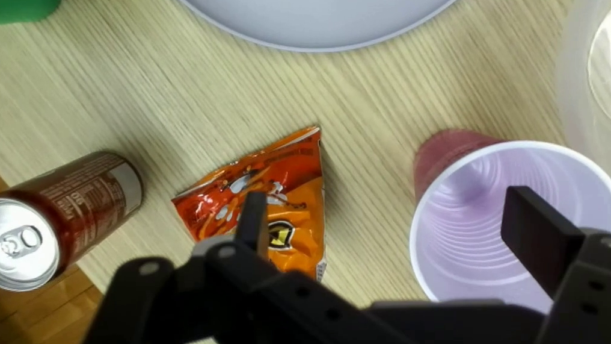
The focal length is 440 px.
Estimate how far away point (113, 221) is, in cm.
28.7
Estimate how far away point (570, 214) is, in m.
0.220
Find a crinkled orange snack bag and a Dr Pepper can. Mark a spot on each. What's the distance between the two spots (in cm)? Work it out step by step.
Crinkled orange snack bag: pixel (279, 171), depth: about 28.7 cm
Dr Pepper can: pixel (33, 228), depth: about 23.3 cm
Difference across the image: about 13.1 cm
Depth difference = 28.7 - 23.3 = 5.4 cm
Straight-line distance = sqrt(difference across the image^2 + depth difference^2) = sqrt(13.1^2 + 5.4^2) = 14.2 cm
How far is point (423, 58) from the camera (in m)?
0.293
